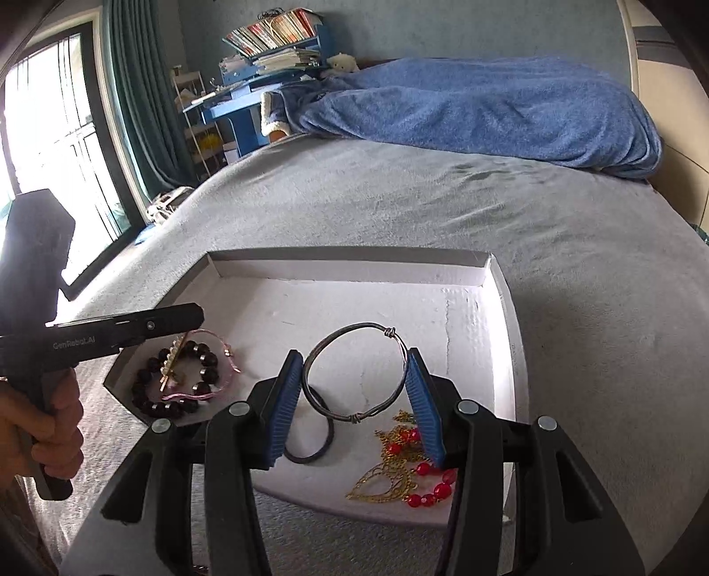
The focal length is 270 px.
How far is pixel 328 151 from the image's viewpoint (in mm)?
711

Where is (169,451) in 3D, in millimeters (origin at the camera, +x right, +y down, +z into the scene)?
(-51, 45, 54)

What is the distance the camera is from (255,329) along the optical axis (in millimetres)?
226

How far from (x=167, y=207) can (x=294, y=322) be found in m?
1.551

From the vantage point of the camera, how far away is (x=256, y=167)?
2.037 feet

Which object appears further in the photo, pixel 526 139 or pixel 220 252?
pixel 526 139

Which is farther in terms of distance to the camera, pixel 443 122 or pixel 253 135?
pixel 253 135

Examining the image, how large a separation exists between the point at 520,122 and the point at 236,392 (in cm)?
87.7

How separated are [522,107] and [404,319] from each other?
2.697 ft

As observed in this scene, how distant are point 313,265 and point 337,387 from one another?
0.395 feet

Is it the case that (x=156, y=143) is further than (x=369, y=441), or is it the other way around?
(x=156, y=143)

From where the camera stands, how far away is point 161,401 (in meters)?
0.172

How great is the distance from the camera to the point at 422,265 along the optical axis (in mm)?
222

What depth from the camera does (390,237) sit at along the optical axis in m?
0.316

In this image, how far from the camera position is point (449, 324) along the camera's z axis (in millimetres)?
197

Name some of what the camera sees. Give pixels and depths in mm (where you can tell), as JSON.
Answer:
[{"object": "wire bangle", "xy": [354, 372]}, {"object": "grey bed", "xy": [443, 200], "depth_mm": 372}, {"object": "black hair tie", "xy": [310, 448]}, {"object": "black bead bracelet", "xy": [177, 386]}, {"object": "shallow white tray", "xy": [500, 310], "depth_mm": 167}]

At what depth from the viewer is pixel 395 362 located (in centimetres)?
18.1

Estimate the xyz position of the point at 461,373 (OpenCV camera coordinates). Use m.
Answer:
(0.073, 0.055, 0.165)
